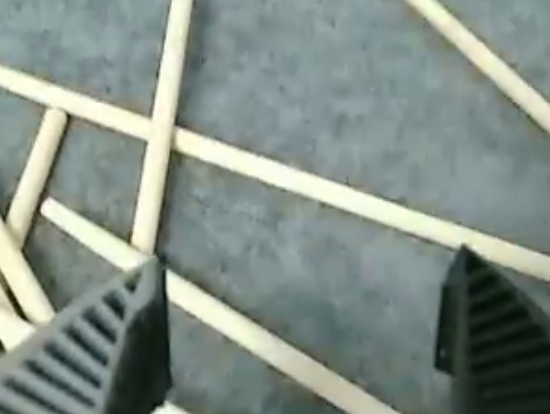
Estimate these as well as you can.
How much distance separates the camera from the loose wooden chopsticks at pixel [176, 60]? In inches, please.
6.7 inches

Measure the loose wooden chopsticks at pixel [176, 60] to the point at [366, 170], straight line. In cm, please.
4.5 centimeters

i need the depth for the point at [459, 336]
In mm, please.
107 millimeters

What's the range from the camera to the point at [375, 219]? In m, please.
0.169 meters

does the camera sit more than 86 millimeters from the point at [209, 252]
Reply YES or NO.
YES

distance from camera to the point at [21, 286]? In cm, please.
15.8 centimeters

